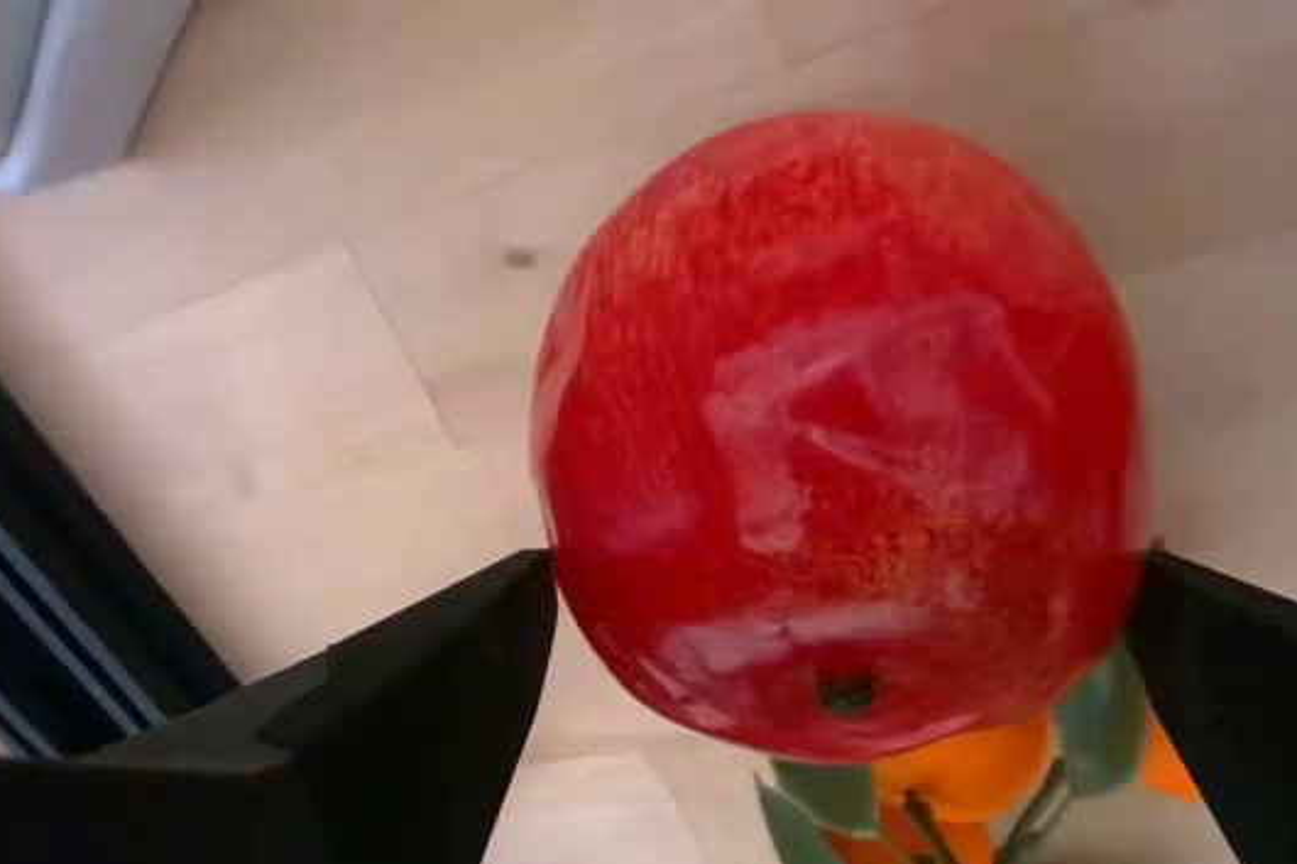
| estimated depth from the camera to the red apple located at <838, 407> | 7.8 cm |
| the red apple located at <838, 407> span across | 6.8 cm |
